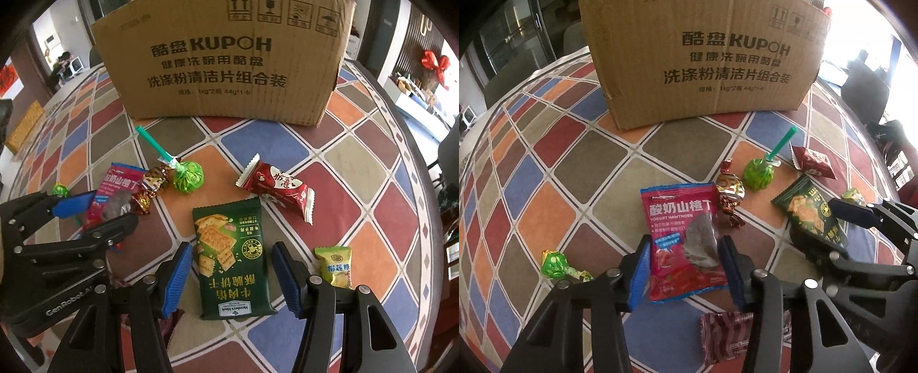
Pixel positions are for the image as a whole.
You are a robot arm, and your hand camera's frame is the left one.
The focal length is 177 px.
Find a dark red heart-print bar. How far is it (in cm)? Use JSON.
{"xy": [278, 187], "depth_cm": 12.2}
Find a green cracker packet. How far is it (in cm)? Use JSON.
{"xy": [229, 258], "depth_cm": 11.1}
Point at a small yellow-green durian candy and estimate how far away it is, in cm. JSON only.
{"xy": [335, 266], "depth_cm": 10.1}
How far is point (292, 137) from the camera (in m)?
0.167
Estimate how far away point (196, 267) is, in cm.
12.0
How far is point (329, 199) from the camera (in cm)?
13.7
